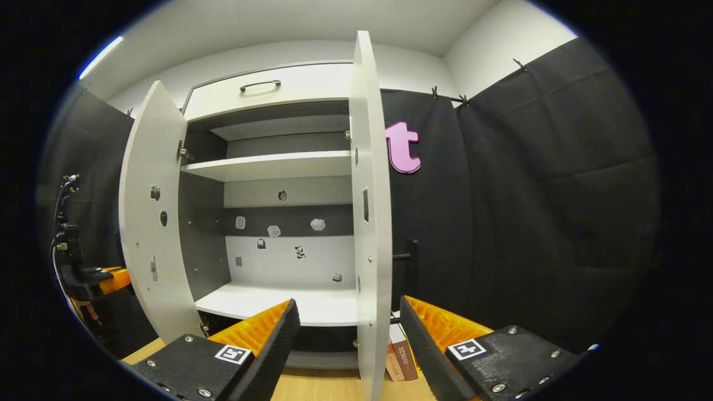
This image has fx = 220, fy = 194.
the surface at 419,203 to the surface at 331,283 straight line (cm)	21.9
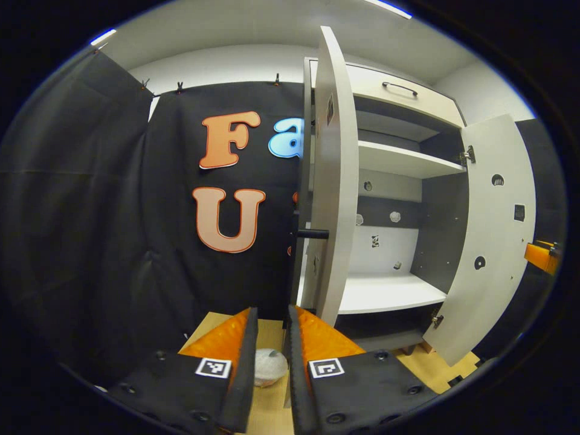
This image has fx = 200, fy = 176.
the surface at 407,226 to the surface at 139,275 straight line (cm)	124.3
